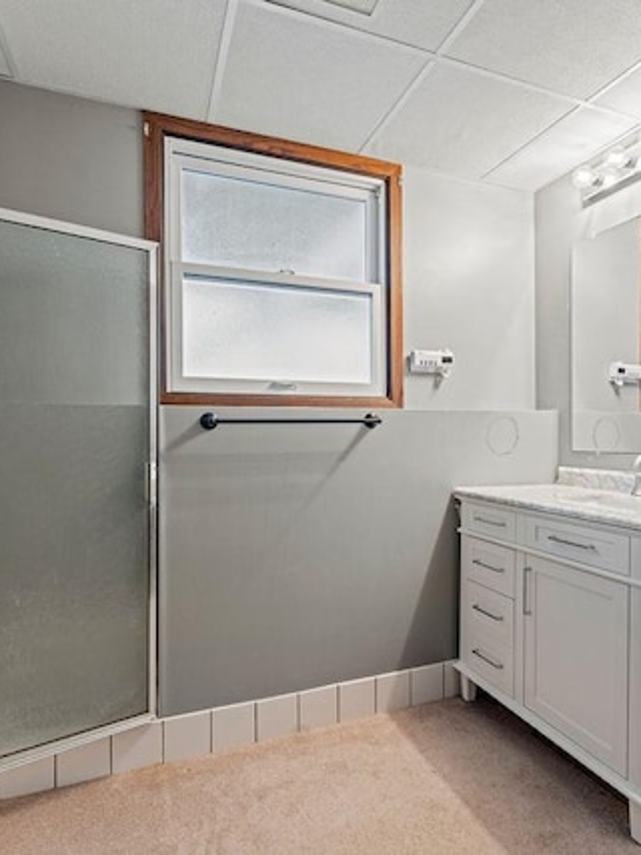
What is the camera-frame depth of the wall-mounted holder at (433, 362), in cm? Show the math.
Edges: (406, 362), (454, 363)
True span across the view: about 21.1 cm
Apparent span = sqrt((454 - 406)^2 + (363 - 362)^2) = 48 px
Focal length: about 550 px
Depth = focal length * true span / apparent span = 550 * 21.1 / 48 = 241.8 cm
